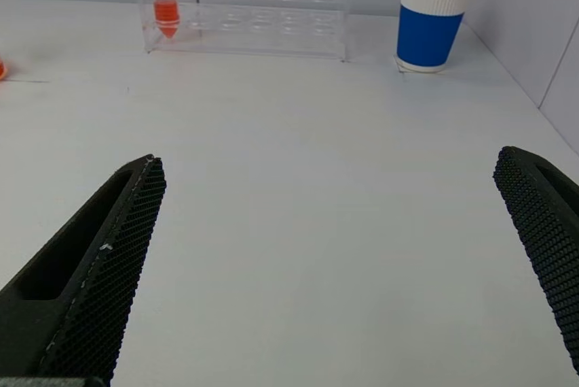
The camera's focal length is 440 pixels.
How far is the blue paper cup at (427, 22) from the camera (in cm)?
46.2
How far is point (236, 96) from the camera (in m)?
0.44
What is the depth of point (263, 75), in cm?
48.1
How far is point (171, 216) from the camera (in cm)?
30.5
